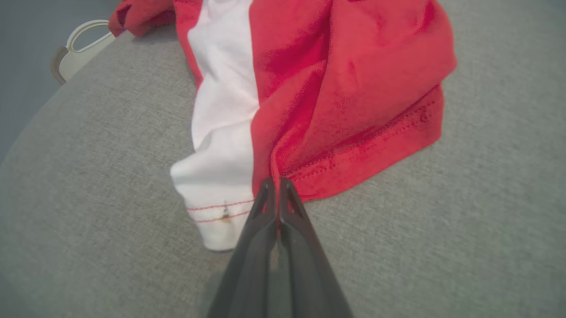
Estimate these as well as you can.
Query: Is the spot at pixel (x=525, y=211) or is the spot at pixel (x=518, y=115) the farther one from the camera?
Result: the spot at pixel (x=518, y=115)
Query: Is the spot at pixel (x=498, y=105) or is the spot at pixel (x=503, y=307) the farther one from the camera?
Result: the spot at pixel (x=498, y=105)
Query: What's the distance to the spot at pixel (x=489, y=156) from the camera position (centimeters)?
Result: 10.5 centimetres
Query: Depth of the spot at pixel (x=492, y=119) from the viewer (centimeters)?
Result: 11.4 centimetres
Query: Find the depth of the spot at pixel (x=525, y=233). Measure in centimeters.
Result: 9.5 centimetres
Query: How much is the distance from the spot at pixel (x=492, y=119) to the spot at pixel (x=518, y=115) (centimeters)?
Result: 2.2 centimetres
